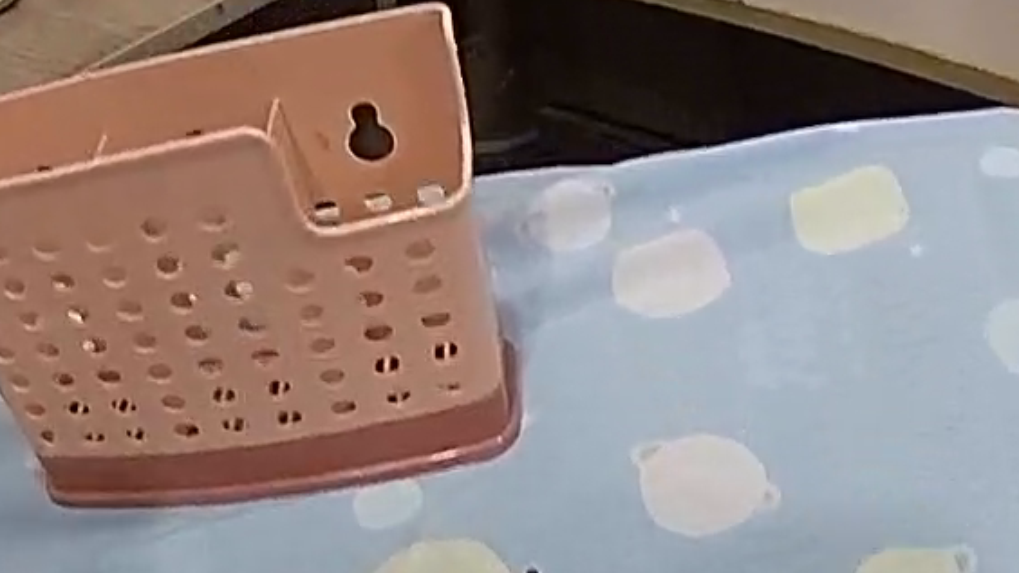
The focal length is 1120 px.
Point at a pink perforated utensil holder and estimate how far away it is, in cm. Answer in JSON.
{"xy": [210, 273], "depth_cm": 34.1}
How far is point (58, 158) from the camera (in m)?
0.377
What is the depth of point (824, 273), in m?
0.425
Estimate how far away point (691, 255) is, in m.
0.446
